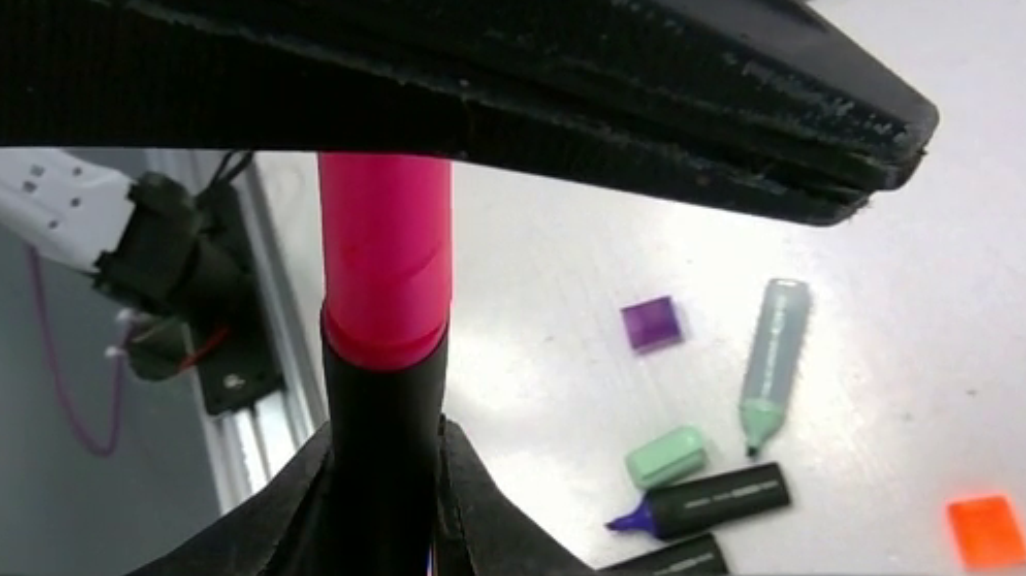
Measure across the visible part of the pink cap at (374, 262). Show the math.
Real size ≈ 1.5 cm
Edges: (325, 262), (451, 262)
Apparent size = 451 − 325 = 126 px
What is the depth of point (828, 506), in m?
0.425
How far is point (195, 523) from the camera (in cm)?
60.0
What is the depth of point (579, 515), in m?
0.480
